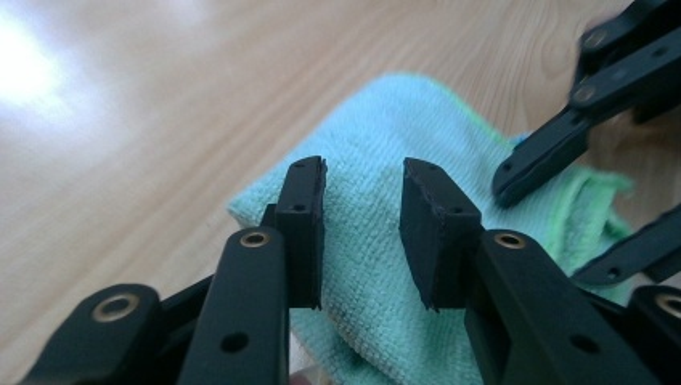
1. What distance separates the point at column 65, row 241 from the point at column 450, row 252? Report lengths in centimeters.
15.2 cm
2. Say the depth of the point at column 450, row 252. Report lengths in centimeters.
7.7 cm
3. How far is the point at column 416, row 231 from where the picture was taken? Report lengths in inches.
3.6 in
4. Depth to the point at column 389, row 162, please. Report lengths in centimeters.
11.4 cm
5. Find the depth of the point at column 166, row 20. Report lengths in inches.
9.4 in
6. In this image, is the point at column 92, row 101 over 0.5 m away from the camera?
no
